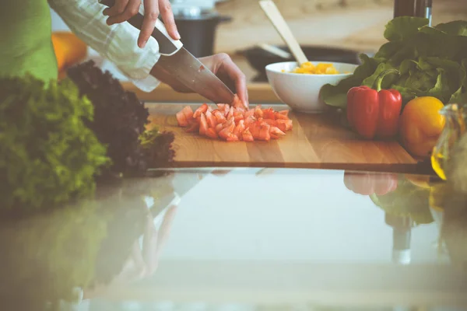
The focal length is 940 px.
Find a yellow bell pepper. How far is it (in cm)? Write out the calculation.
Pixel: (421, 125)
Edge pixels: (415, 155), (428, 96)
Span in pixels = sqrt((428 - 415)^2 + (155 - 96)^2) = 60 px
Physical span ≈ 9.5 cm
Depth = focal length * physical span / span in pixels = 940 * 9.5 / 60 = 148.8 cm
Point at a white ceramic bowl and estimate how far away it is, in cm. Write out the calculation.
Pixel: (303, 85)
Edge pixels: (272, 86), (352, 72)
Span in pixels = sqrt((352 - 272)^2 + (86 - 72)^2) = 81 px
Physical span ≈ 15.2 cm
Depth = focal length * physical span / span in pixels = 940 * 15.2 / 81 = 176.4 cm
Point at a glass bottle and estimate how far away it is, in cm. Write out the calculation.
Pixel: (447, 137)
Edge pixels: (437, 173), (458, 105)
Span in pixels = sqrt((458 - 437)^2 + (173 - 105)^2) = 71 px
Physical span ≈ 9.4 cm
Depth = focal length * physical span / span in pixels = 940 * 9.4 / 71 = 124.5 cm
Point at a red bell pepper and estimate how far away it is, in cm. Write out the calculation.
Pixel: (374, 110)
Edge pixels: (370, 138), (381, 72)
Span in pixels = sqrt((381 - 370)^2 + (138 - 72)^2) = 67 px
Physical span ≈ 11.0 cm
Depth = focal length * physical span / span in pixels = 940 * 11.0 / 67 = 154.3 cm
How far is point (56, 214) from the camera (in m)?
1.14
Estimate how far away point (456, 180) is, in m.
1.21
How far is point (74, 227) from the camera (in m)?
1.11
